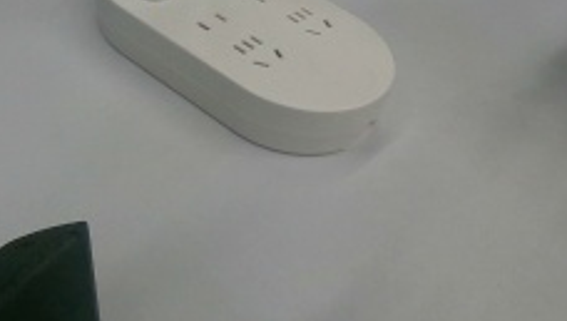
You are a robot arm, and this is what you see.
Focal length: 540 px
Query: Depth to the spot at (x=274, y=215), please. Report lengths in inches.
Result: ~9.7 in
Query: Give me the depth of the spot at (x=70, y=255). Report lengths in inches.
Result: ~3.1 in
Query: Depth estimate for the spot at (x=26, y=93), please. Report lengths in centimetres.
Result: ~27.1 cm
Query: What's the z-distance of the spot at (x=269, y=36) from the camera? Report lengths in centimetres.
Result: ~28.6 cm
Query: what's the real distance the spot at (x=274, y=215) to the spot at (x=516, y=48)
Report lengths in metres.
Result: ~0.244 m
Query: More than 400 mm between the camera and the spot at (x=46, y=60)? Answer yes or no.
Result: No
